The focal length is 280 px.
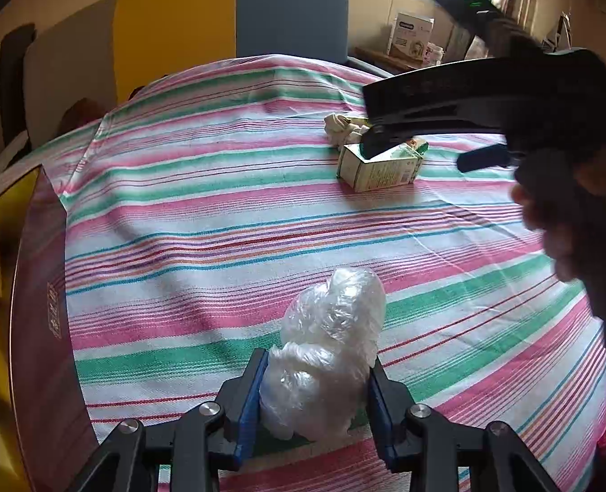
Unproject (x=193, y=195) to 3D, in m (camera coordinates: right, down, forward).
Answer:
(-0.084, -0.041, 0.199)

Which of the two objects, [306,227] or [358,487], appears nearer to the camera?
[358,487]

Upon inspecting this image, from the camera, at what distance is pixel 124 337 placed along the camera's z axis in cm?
11.6

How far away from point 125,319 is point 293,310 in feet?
0.310

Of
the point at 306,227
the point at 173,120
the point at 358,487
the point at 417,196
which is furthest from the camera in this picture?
the point at 173,120

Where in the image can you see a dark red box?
(46, 330)

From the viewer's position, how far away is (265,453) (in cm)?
8.9

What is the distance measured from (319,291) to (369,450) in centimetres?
7.5

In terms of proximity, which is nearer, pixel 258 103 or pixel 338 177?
pixel 338 177

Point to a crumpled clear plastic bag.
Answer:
(327, 354)

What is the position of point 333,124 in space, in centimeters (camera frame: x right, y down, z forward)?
(2.9, -12.0, 25.2)

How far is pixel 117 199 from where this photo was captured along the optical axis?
0.606 ft

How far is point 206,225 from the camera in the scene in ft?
0.583

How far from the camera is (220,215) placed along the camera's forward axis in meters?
0.186

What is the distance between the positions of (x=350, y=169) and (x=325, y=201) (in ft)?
0.123

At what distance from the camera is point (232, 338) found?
12.4cm

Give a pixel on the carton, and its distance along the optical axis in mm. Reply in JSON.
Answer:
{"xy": [381, 170], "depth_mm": 213}

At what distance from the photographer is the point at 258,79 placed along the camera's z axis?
0.331 meters

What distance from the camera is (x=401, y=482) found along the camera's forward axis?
81 mm

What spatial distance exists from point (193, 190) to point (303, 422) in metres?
0.183
